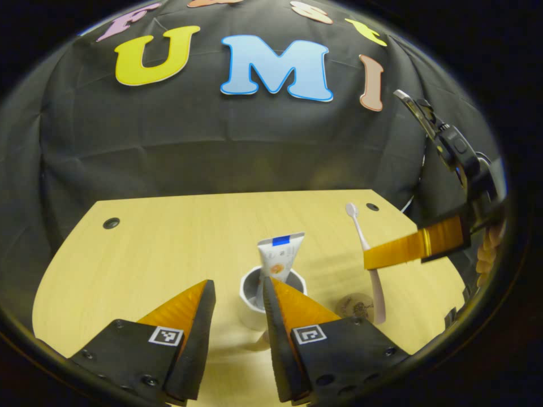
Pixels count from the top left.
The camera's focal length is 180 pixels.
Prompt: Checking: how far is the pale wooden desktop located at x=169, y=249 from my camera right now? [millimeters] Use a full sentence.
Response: The estimated depth of the pale wooden desktop located at x=169, y=249 from the camera is 319 mm.

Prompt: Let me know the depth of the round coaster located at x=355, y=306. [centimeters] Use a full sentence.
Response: The z-distance from the camera to the round coaster located at x=355, y=306 is 25.7 cm.

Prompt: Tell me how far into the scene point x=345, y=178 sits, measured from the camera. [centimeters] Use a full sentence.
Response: In this image, the depth of point x=345, y=178 is roughly 74.7 cm.

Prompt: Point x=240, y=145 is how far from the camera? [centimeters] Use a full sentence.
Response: The camera sees point x=240, y=145 at a depth of 55.7 cm.

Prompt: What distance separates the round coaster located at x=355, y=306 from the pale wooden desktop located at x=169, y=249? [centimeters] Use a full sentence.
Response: distance from the round coaster located at x=355, y=306 to the pale wooden desktop located at x=169, y=249 is roughly 39.1 cm

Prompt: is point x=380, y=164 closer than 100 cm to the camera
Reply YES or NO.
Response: YES.

